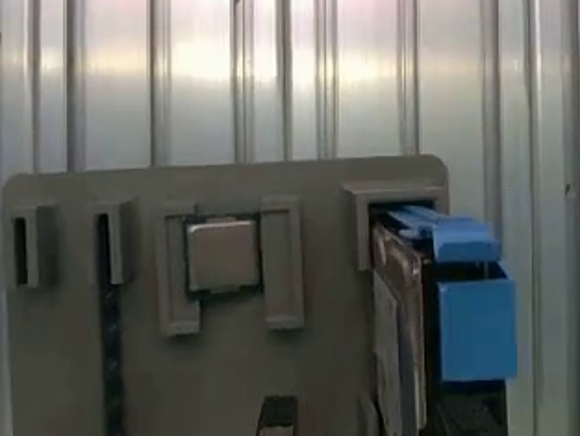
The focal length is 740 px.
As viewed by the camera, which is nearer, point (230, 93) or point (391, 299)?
point (391, 299)

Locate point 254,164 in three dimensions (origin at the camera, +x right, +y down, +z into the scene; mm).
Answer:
(-16, -25, 343)

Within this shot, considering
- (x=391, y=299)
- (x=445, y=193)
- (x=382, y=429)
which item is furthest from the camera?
(x=445, y=193)

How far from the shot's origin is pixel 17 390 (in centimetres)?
35.2

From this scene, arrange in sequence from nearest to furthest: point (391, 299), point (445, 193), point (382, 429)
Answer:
1. point (391, 299)
2. point (382, 429)
3. point (445, 193)

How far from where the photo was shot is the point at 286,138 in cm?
35.0

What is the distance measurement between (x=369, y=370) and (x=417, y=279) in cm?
15.3

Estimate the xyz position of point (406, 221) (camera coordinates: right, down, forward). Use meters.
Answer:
(0.040, 0.001, 0.250)

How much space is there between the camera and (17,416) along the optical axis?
35.2 cm

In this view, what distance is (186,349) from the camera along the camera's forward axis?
349mm

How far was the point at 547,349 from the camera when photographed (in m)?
0.355

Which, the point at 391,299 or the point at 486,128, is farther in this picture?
the point at 486,128

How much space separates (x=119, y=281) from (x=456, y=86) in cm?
18.0

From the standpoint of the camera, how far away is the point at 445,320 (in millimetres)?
195

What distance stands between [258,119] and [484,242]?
7.11 inches

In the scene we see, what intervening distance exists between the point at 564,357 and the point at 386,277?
0.141 meters

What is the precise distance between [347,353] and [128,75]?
0.166 meters

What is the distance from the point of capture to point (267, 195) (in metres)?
0.343

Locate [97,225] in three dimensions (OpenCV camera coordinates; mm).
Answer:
(-83, 3, 323)

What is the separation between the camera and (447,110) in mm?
348

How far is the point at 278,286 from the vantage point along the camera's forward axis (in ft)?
1.113

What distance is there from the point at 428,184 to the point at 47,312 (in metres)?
0.186
